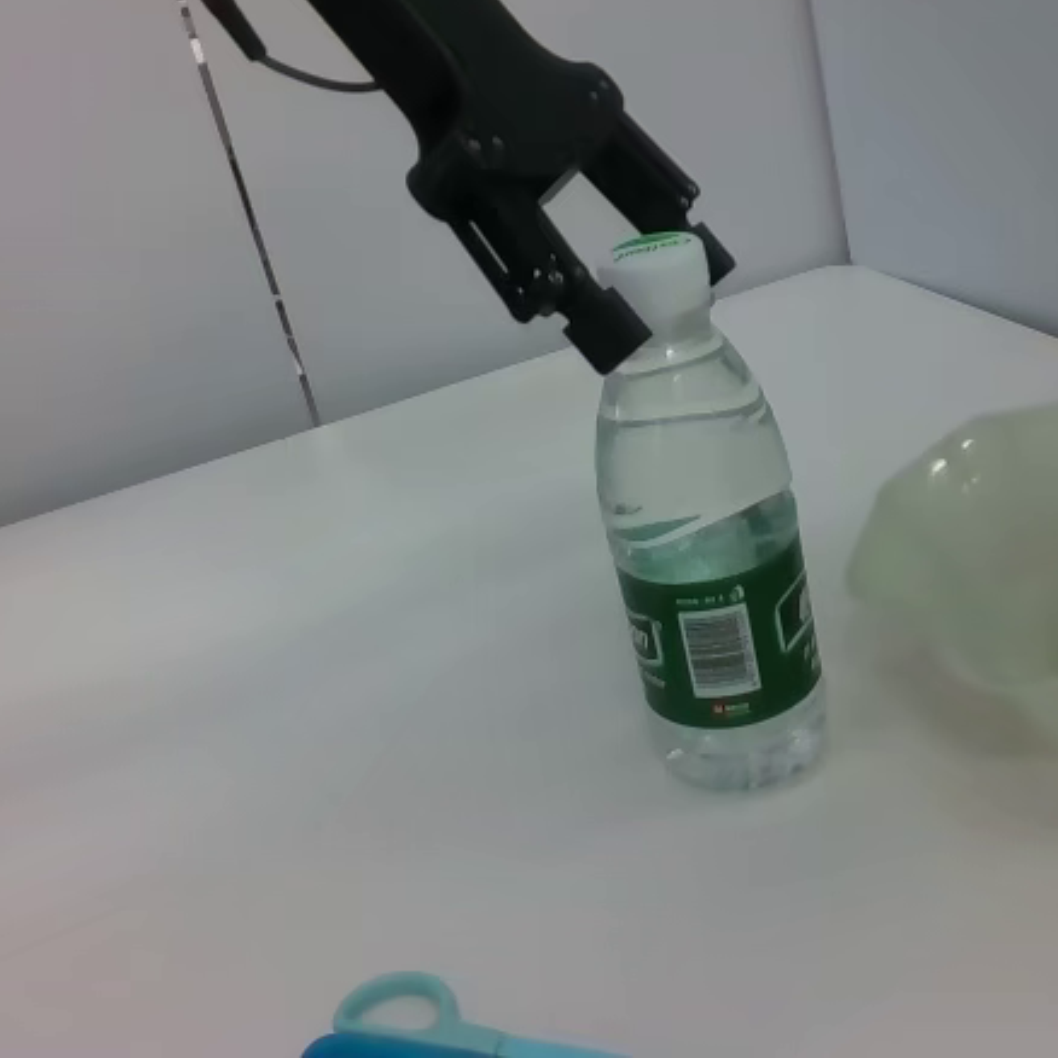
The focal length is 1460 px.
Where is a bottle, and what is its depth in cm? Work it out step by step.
Pixel: (713, 588)
Opposite edges: (641, 237), (758, 785)
Size in pixels = sqrt((758 - 641)^2 + (785 - 237)^2) = 560 px
Physical size: about 17.9 cm
Depth = focal length * physical size / size in pixels = 1460 * 17.9 / 560 = 46.7 cm
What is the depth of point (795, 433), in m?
0.729
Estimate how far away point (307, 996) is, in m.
0.432
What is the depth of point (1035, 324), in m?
0.797
